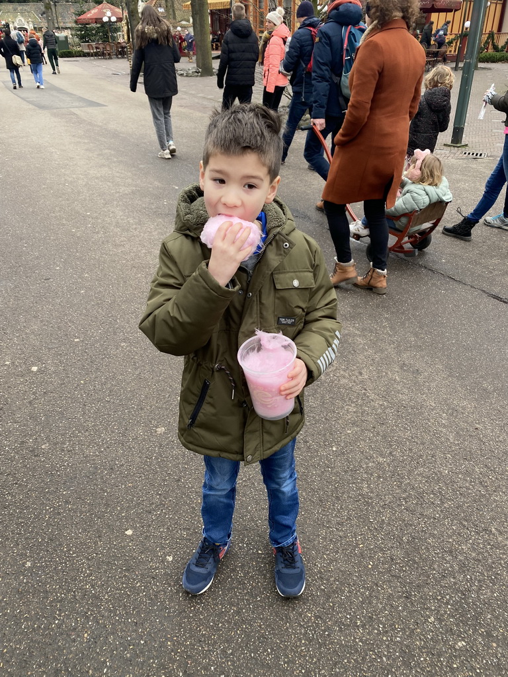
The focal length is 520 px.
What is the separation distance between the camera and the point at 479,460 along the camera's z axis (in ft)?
8.96

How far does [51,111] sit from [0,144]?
384cm

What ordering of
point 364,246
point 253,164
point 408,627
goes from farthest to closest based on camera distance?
point 364,246, point 408,627, point 253,164

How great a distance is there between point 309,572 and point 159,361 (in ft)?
5.76

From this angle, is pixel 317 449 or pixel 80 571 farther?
pixel 317 449

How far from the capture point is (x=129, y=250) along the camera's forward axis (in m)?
5.16

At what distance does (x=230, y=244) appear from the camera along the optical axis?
1356 mm

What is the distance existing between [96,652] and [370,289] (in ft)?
11.4

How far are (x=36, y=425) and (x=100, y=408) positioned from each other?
1.16ft

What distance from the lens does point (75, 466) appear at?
2.63 m

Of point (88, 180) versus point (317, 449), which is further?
point (88, 180)

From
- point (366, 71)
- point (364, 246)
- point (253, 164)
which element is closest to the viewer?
point (253, 164)

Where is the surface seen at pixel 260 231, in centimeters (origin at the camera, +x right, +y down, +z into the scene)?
(2, -32, 155)

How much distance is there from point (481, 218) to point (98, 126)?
817 centimetres

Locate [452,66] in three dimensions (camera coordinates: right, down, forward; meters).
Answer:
(8.89, -12.18, 23.28)

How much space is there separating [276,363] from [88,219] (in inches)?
195

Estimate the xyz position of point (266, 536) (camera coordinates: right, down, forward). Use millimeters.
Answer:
(57, 876, 2301)

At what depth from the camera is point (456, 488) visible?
2.56 meters

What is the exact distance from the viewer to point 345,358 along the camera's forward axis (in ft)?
11.8

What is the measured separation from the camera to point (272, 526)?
2090mm

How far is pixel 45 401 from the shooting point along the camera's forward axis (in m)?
3.08

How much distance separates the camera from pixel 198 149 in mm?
8984

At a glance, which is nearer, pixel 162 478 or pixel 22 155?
pixel 162 478
